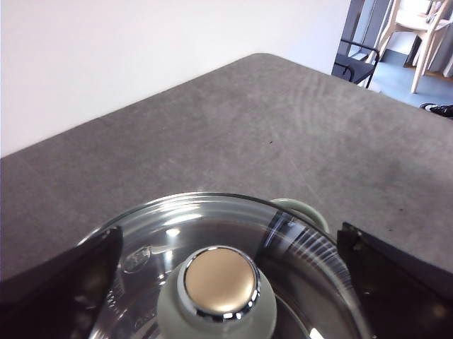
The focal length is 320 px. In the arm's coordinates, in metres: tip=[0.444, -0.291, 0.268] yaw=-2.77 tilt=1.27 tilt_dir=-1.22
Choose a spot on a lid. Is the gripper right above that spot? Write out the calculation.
Lid: pixel (165, 229)
Where the gripper would land: (227, 304)
Offset right in the picture ≈ -0.050 m
Offset up in the picture ≈ 0.091 m
Picture right, in the arm's axes = (cos(yaw), sin(yaw)) = (cos(-2.77), sin(-2.77)) = (-0.932, -0.363)
Picture up, in the arm's axes = (-sin(yaw), cos(yaw)) = (0.363, -0.932)
Move = offset right × picture right + offset up × picture up = -0.050 × (-0.932, -0.363) + 0.091 × (0.363, -0.932) = (0.080, -0.067) m
New position = tip + move = (0.444, -0.291) + (0.080, -0.067) = (0.524, -0.358) m
Length of the move = √(0.080² + (-0.067)²) = 0.104 m
Lined up (within 0.02 m)? 0.104 ≥ 0.02, so no
